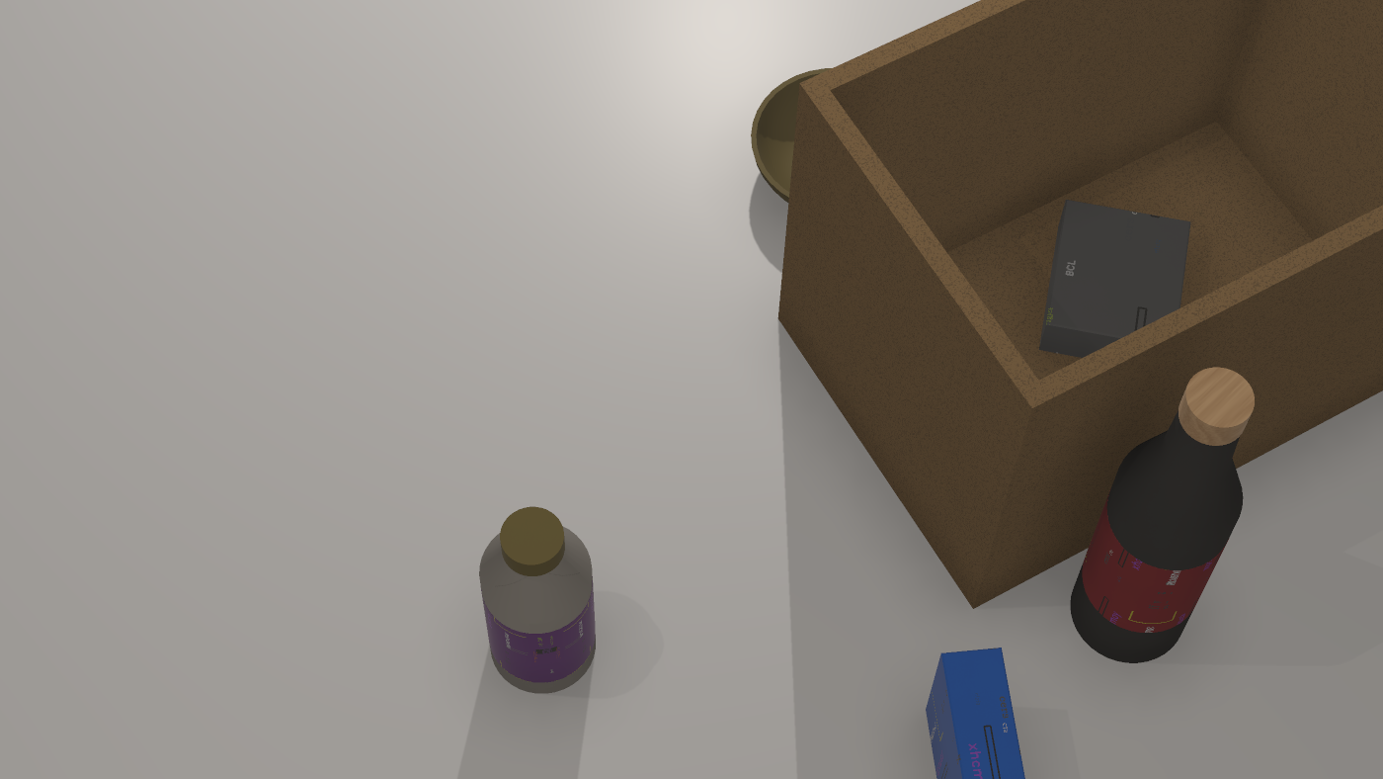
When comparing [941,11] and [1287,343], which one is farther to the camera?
[941,11]

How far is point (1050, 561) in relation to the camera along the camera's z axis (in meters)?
1.248

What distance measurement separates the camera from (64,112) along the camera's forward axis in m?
1.387

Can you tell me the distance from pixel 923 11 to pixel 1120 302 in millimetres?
241

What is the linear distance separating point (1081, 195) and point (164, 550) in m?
0.546

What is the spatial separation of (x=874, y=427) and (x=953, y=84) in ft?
0.616

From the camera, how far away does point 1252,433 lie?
1.250 meters

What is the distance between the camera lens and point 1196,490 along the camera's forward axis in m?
1.086

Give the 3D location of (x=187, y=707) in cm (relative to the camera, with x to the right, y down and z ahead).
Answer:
(-25.5, 16.1, 121.3)

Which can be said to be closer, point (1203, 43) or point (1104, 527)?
point (1104, 527)

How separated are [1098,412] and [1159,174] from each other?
314 mm

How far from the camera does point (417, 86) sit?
1.400 metres

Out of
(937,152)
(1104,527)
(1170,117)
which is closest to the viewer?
(1104,527)

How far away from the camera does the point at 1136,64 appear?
1280mm

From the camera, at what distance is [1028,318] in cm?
132.7

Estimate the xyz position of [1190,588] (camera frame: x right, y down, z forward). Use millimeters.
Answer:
(241, 96, 1156)

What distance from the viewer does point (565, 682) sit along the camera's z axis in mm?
1214
